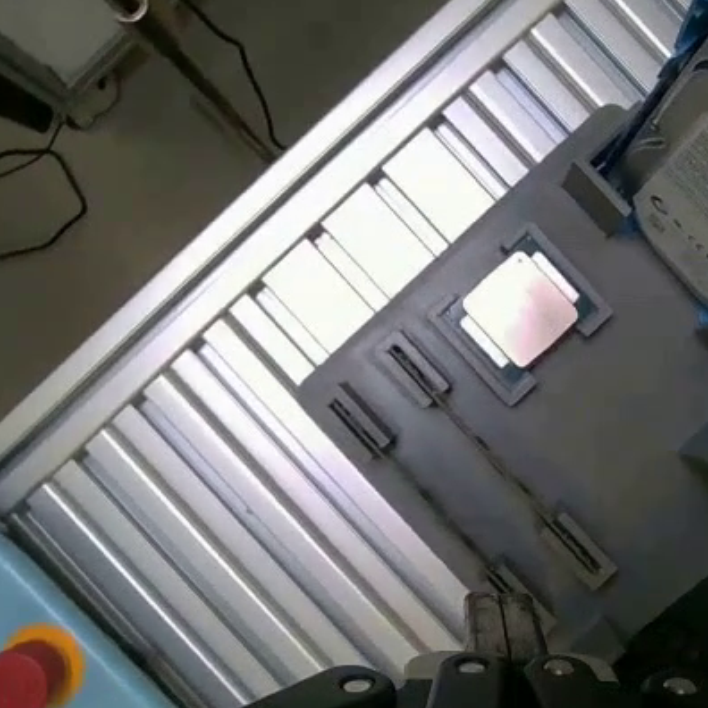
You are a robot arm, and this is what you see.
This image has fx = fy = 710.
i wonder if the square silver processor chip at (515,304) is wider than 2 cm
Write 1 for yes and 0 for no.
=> 1
